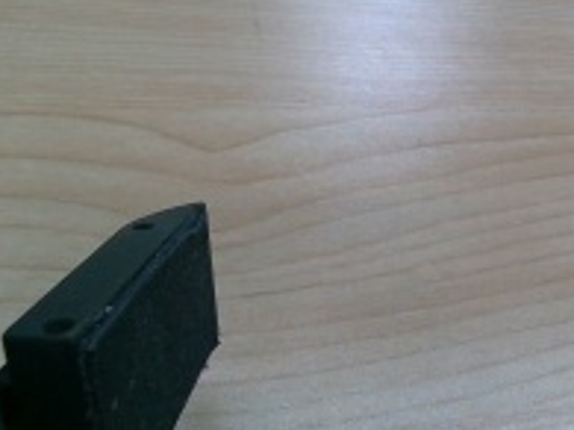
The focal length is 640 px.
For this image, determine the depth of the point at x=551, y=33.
0.202 m.
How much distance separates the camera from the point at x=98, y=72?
0.171 m.
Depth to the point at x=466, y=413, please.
0.117 m.
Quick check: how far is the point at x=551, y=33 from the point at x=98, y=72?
0.140 m.
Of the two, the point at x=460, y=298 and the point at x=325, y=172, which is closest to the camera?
The point at x=460, y=298.
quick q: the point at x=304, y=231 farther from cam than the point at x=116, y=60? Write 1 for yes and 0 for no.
0
